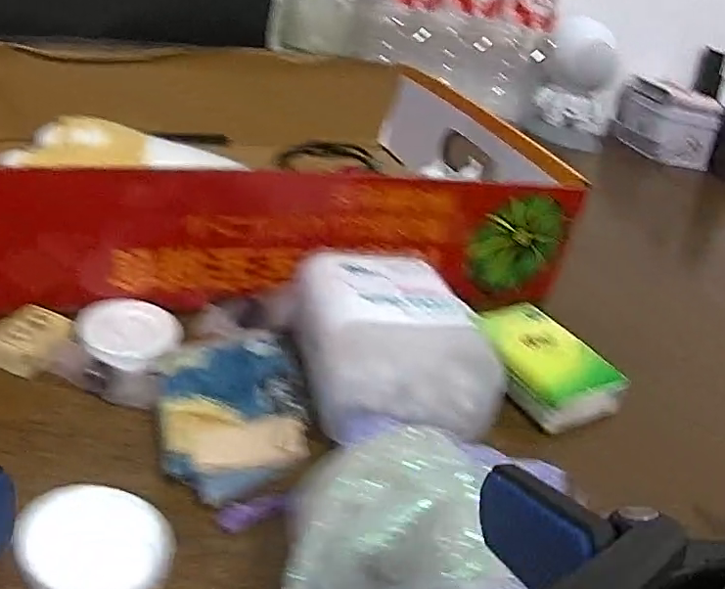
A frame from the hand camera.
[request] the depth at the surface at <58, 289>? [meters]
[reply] 0.292 meters
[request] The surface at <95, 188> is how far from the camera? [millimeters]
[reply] 272 millimeters
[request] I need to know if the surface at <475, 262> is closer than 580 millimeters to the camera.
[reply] yes
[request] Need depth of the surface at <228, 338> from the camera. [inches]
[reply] 11.2 inches
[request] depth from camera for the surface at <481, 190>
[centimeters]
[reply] 34.7 centimeters
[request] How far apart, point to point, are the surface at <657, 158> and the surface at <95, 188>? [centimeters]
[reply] 68.3 centimeters
